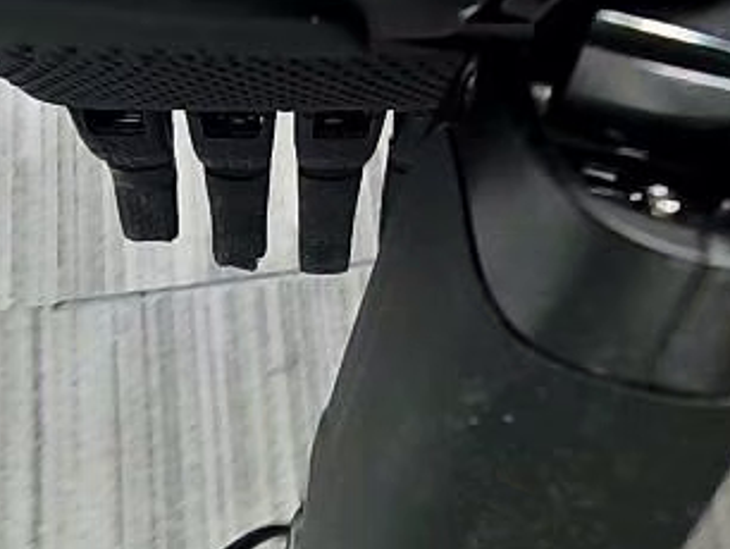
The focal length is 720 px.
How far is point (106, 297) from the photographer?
586 millimetres

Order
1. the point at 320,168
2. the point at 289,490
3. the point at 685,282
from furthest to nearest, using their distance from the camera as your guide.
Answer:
the point at 289,490 → the point at 320,168 → the point at 685,282

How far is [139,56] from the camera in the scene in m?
0.072

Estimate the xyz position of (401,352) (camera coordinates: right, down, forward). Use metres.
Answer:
(0.003, 0.007, 0.070)

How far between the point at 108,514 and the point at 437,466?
0.543 m

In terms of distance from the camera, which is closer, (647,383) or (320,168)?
(647,383)

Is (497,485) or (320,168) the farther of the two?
(320,168)

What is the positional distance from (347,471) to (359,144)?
0.059 metres

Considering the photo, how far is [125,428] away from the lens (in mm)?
560

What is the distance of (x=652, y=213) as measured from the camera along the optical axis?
56mm

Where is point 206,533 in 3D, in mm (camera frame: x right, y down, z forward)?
(-118, 191, 538)

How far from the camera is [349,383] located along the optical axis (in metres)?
0.079

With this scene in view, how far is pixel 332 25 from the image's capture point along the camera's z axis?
2.36 inches

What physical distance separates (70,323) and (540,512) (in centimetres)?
57.9

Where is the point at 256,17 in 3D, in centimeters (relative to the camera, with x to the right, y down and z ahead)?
(-0.9, -2.1, 5.8)

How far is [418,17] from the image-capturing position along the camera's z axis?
6.0 cm

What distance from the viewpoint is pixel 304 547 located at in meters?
0.084

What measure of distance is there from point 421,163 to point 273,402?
505 millimetres

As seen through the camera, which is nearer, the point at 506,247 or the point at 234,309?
the point at 506,247

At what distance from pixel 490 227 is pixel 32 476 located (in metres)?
0.587

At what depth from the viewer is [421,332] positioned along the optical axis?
0.223 ft

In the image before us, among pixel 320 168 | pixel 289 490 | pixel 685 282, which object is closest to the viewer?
pixel 685 282
